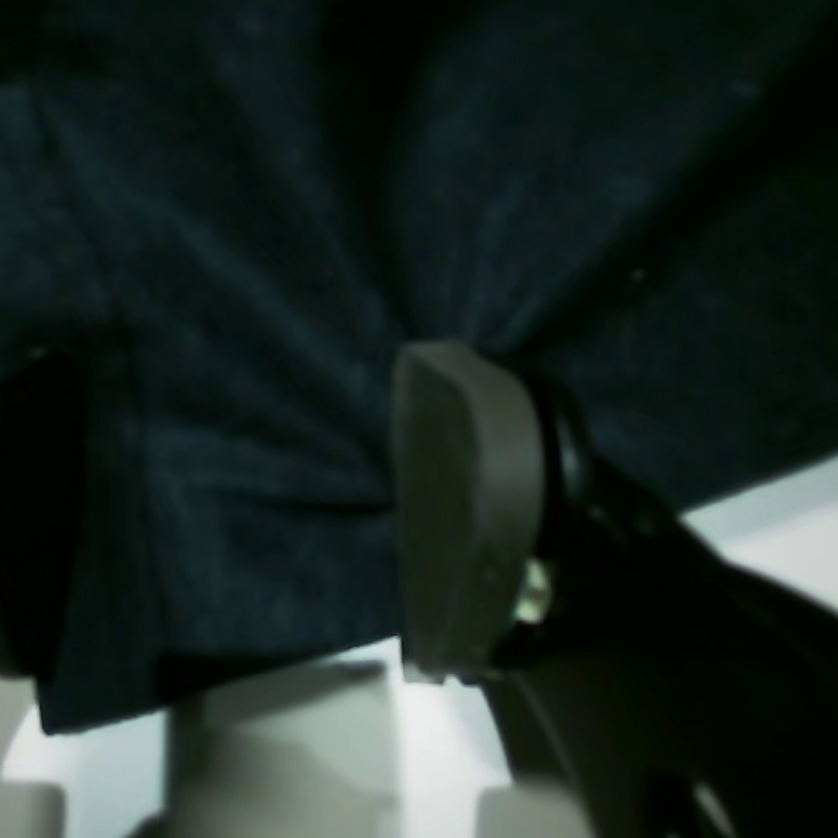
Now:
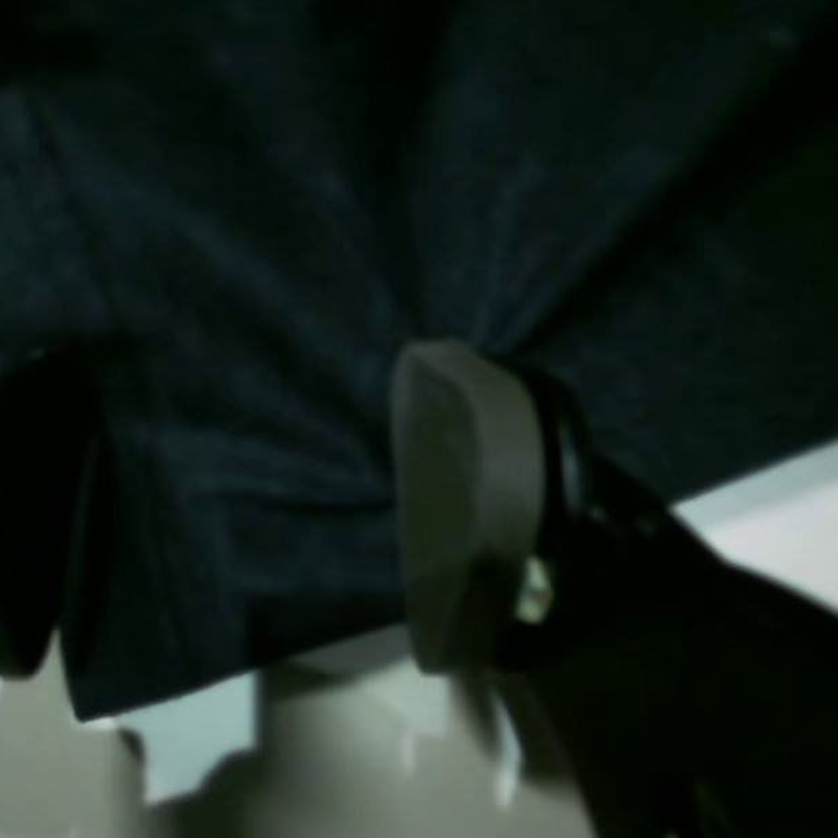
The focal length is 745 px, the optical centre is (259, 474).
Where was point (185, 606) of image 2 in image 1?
moved
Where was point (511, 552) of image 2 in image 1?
on the gripper
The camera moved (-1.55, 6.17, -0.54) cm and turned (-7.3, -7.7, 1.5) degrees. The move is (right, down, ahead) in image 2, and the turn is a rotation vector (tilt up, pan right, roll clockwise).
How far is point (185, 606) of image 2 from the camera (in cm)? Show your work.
Match in image 1: it moved, so can't triangulate
Depth ≈ 12.2 cm
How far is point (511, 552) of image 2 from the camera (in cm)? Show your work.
Match in image 1: it moves with the camera, so can't triangulate
Depth ≈ 7.4 cm
